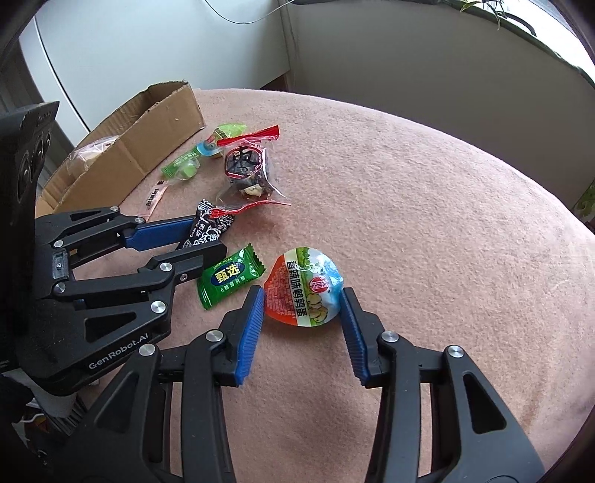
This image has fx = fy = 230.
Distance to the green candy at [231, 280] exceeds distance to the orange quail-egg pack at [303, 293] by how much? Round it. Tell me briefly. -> by 2 cm
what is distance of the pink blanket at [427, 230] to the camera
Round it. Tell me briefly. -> 14 cm.
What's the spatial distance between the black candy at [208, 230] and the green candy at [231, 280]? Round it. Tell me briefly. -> Close to 4 cm.
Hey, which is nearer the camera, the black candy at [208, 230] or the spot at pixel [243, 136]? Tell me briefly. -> The black candy at [208, 230], I think.
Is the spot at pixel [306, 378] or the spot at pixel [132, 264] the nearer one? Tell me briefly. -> The spot at pixel [306, 378] is in front.
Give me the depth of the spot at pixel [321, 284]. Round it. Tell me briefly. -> It's 11 cm away.
